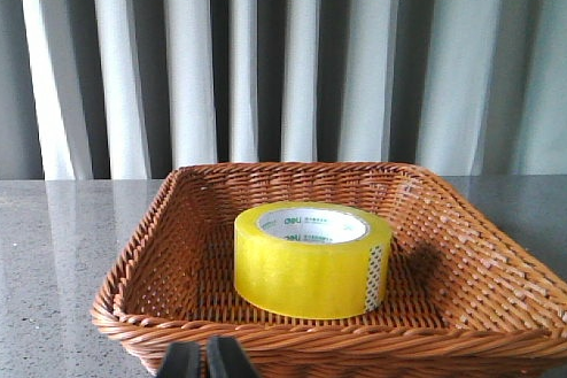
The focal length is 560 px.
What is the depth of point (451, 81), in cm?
72.3
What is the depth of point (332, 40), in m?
0.732
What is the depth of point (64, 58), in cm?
74.5
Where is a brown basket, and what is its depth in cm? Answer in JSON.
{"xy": [474, 318], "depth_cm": 34.3}
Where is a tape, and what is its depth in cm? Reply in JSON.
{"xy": [311, 259], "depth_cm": 36.3}
